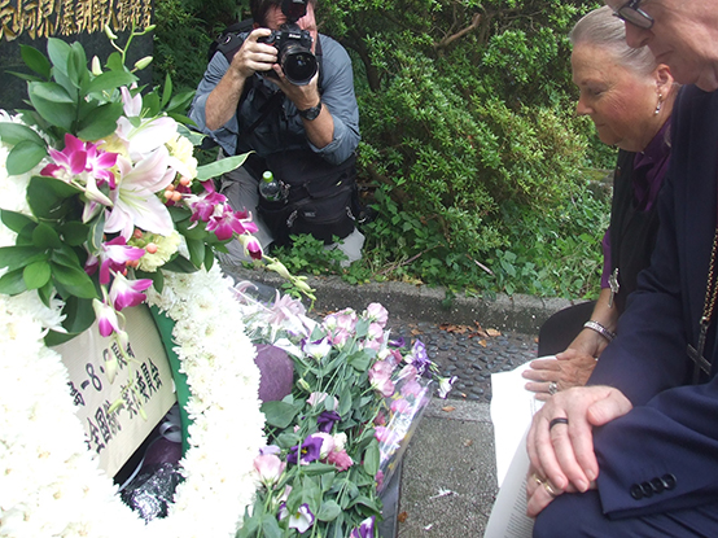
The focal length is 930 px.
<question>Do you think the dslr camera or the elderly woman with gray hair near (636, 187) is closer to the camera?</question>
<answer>The elderly woman with gray hair.</answer>
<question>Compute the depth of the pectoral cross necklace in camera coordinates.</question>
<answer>4.1 feet.</answer>
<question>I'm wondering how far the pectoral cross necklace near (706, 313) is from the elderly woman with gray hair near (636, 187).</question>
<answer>1.6 feet.</answer>
